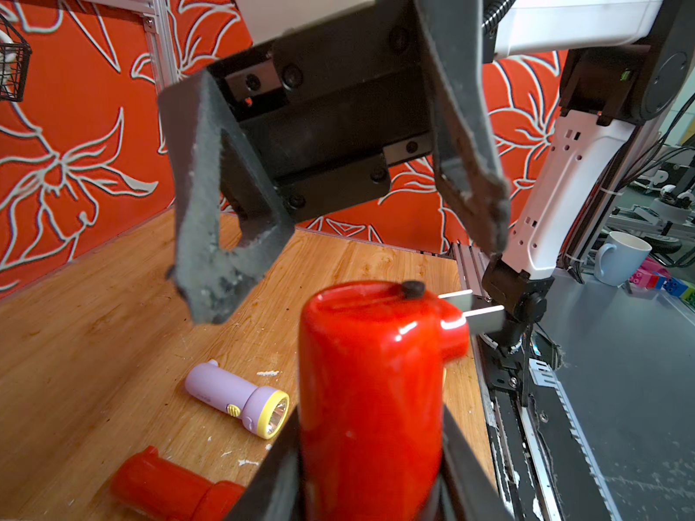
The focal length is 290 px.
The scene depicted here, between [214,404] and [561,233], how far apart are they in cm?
46.4

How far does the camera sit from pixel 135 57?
620mm

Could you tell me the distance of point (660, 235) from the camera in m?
0.929

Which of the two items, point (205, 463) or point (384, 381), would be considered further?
point (205, 463)

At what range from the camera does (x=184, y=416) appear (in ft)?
1.174

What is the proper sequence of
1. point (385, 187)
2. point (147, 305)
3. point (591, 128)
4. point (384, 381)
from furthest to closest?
point (147, 305), point (591, 128), point (385, 187), point (384, 381)

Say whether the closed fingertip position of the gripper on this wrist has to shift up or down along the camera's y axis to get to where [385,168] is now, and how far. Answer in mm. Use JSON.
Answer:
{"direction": "up", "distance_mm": 89}

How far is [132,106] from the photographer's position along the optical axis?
63.7cm

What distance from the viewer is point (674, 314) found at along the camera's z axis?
1.882ft

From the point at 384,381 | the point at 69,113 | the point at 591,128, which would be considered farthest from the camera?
the point at 69,113

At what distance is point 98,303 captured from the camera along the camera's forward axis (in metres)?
0.490

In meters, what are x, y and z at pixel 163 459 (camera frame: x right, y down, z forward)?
(-0.173, 0.177, 0.299)

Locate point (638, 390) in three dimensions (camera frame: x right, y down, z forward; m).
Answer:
(0.448, 0.187, 0.417)

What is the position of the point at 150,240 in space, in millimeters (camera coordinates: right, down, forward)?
(-405, -40, 642)

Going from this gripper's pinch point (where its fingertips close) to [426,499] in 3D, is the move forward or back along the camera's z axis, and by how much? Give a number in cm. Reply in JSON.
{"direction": "back", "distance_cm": 2.9}

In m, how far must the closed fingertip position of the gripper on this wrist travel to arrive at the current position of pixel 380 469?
0.035

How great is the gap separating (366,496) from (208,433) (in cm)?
34.8

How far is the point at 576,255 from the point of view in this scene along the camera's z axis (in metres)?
0.657

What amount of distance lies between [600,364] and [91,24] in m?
1.022

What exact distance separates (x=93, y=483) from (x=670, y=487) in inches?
24.31

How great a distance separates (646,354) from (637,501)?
0.286 meters

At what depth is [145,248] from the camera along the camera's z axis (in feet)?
2.028

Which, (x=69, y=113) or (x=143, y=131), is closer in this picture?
(x=69, y=113)

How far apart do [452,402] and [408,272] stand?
11.11 inches

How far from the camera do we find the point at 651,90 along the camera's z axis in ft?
0.808

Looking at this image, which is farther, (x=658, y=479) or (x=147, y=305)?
(x=147, y=305)

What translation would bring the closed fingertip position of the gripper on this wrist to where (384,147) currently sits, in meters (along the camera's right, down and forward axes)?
(0.009, -0.096, 0.036)
